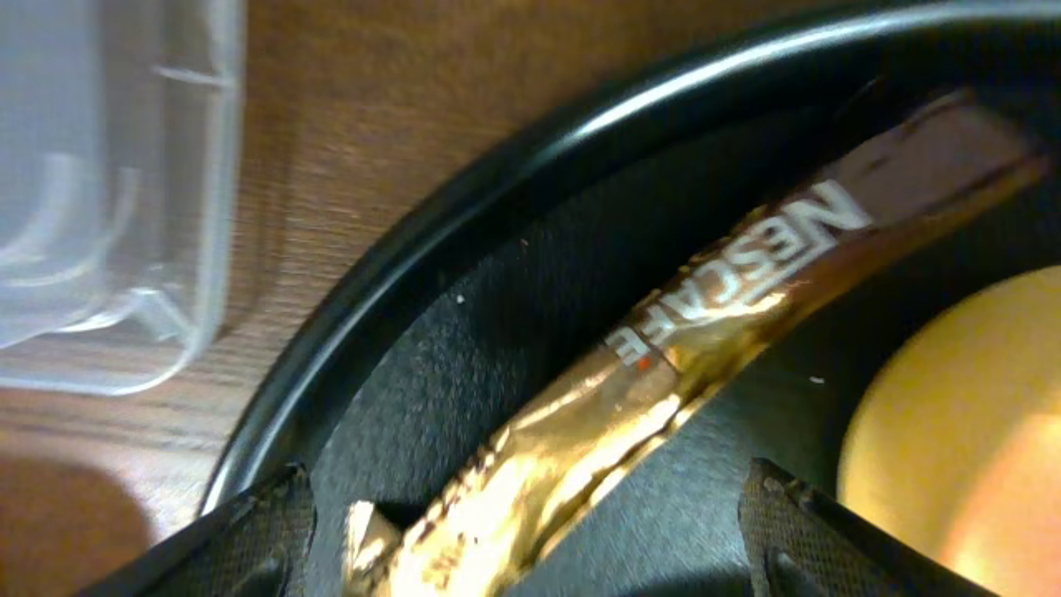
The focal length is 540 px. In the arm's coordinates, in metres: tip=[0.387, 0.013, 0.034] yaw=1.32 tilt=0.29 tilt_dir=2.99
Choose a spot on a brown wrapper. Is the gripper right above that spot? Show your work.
Brown wrapper: at (952, 163)
Spot straight below the gripper: (528, 473)
Gap right in the picture ≈ 0.073 m
Gap up in the picture ≈ 0.058 m
Picture right, in the arm's axes = (cos(yaw), sin(yaw)) = (cos(1.32), sin(1.32)) = (0.248, 0.969)
Picture up, in the arm's axes = (-sin(yaw), cos(yaw)) = (-0.969, 0.248)
Move = gap right * picture right + gap up * picture up = 0.073 * (0.248, 0.969) + 0.058 * (-0.969, 0.248) = (-0.038, 0.085) m
Goal = tip + move = (0.387, 0.013) + (-0.038, 0.085) = (0.349, 0.098) m
Length of the move = sqrt((-0.038)^2 + 0.085^2) = 0.093 m
Lined up (within 0.02 m)? 0.093 >= 0.02, so no
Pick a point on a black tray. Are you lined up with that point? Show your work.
Black tray: at (528, 254)
Spot straight below the gripper: (528, 473)
Gap right in the picture ≈ -0.002 m
Gap up in the picture ≈ 0.039 m
Picture right, in the arm's axes = (cos(yaw), sin(yaw)) = (cos(1.32), sin(1.32)) = (0.248, 0.969)
Picture up, in the arm's axes = (-sin(yaw), cos(yaw)) = (-0.969, 0.248)
Move = gap right * picture right + gap up * picture up = -0.002 * (0.248, 0.969) + 0.039 * (-0.969, 0.248) = (-0.038, 0.008) m
Goal = tip + move = (0.387, 0.013) + (-0.038, 0.008) = (0.349, 0.021) m
Length of the move = sqrt((-0.038)^2 + 0.008^2) = 0.039 m
Lined up (within 0.02 m)? 0.039 >= 0.02, so no
